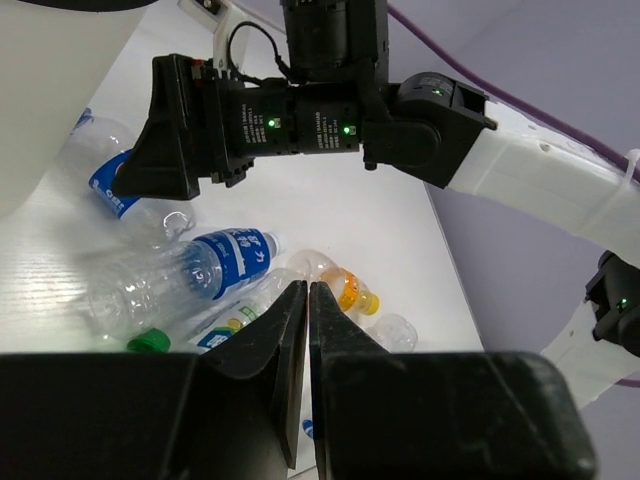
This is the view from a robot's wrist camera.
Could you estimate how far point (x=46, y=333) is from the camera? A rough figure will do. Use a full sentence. The camera is separated from point (x=46, y=333) by 295 millimeters.
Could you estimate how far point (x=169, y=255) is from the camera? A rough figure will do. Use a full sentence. The camera is separated from point (x=169, y=255) by 389 millimeters.
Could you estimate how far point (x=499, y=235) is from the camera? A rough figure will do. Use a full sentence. The camera is separated from point (x=499, y=235) by 831 millimeters.
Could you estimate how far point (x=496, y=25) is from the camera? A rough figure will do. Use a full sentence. The camera is separated from point (x=496, y=25) by 866 millimeters.
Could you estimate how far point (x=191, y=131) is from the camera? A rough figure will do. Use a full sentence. The camera is separated from point (x=191, y=131) by 284 millimeters.
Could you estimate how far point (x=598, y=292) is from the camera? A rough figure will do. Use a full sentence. The camera is separated from point (x=598, y=292) by 353 millimeters.
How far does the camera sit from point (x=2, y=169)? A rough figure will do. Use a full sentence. The distance from the camera to point (x=2, y=169) comes out to 238 millimeters.
